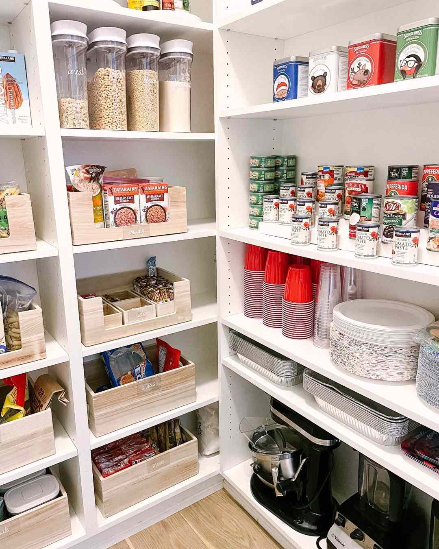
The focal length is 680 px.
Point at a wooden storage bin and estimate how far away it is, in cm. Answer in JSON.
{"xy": [127, 232], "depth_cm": 204.9}
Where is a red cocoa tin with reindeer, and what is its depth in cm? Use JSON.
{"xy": [371, 60], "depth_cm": 169.2}
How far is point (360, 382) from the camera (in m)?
1.811
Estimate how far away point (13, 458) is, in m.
1.978
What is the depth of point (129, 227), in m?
2.050
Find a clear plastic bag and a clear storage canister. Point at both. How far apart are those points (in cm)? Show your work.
Clear plastic bag: at (208, 429), depth ≈ 247.4 cm
Clear storage canister: at (70, 72), depth ≈ 191.5 cm
Offset across the image ≈ 119.0 cm
Depth offset = 247.4 − 191.5 = 55.9 cm
Distance = √(offset across the image² + depth offset²) = √(119.0² + 55.9²) = 131.5 cm
